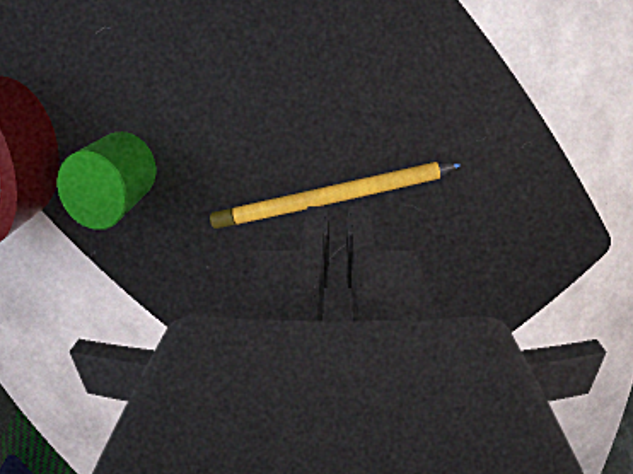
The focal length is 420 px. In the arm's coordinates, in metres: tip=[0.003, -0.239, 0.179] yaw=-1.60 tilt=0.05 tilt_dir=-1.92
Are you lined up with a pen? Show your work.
Pen: at (330, 195)
Going straight down, the gripper lands at: (330, 163)
Gap right in the picture ≈ 0.000 m
Gap up in the picture ≈ -0.016 m
Picture right, in the arm's axes = (cos(yaw), sin(yaw)) = (cos(-1.60), sin(-1.60)) = (-0.029, -1.000)
Picture up, in the arm's axes = (-sin(yaw), cos(yaw)) = (1.000, -0.029)
Move = gap right × picture right + gap up × picture up = 0.000 × (-0.029, -1.000) + (-0.016) × (1.000, -0.029) = (-0.016, 0.000) m
New position = tip + move = (0.003, -0.239) + (-0.016, 0.000) = (-0.013, -0.239) m
Length of the move = √((-0.016)² + 0.000²) = 0.016 m
Lined up (within 0.02 m)? 0.016 < 0.02, so yes
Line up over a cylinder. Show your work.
Cylinder: at (106, 179)
Going straight down, the gripper lands at: (330, 163)
Gap right in the picture ≈ -0.113 m
Gap up in the picture ≈ 0.008 m, after correcting for the viewing angle (in raw pixels, the point is below the landing spot)
Picture right, in the arm's axes = (cos(yaw), sin(yaw)) = (cos(-1.60), sin(-1.60)) = (-0.029, -1.000)
Picture up, in the arm's axes = (-sin(yaw), cos(yaw)) = (1.000, -0.029)
Move = gap right × picture right + gap up × picture up = -0.113 × (-0.029, -1.000) + 0.008 × (1.000, -0.029) = (0.011, 0.113) m
New position = tip + move = (0.003, -0.239) + (0.011, 0.113) = (0.014, -0.126) m
Length of the move = √(0.011² + 0.113²) = 0.114 m
Already lined up (within 0.02 m)? 0.114 ≥ 0.02, so no
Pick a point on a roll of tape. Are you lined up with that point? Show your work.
Roll of tape: at (14, 149)
Going straight down, the gripper lands at: (330, 163)
Gap right in the picture ≈ -0.175 m
Gap up in the picture ≈ 0.025 m
Picture right, in the arm's axes = (cos(yaw), sin(yaw)) = (cos(-1.60), sin(-1.60)) = (-0.029, -1.000)
Picture up, in the arm's axes = (-sin(yaw), cos(yaw)) = (1.000, -0.029)
Move = gap right × picture right + gap up × picture up = -0.175 × (-0.029, -1.000) + 0.025 × (1.000, -0.029) = (0.030, 0.174) m
New position = tip + move = (0.003, -0.239) + (0.030, 0.174) = (0.033, -0.065) m
Length of the move = √(0.030² + 0.174²) = 0.177 m
Lined up (within 0.02 m)? 0.177 ≥ 0.02, so no
